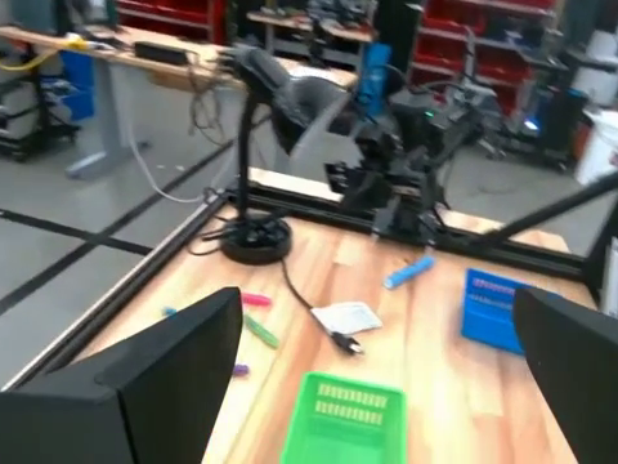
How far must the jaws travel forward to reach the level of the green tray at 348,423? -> Around 27.7 centimeters
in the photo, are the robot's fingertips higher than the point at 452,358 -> Yes
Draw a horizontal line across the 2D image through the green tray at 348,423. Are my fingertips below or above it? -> Above
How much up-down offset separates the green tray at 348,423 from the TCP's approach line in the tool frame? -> Down 30.8 centimeters
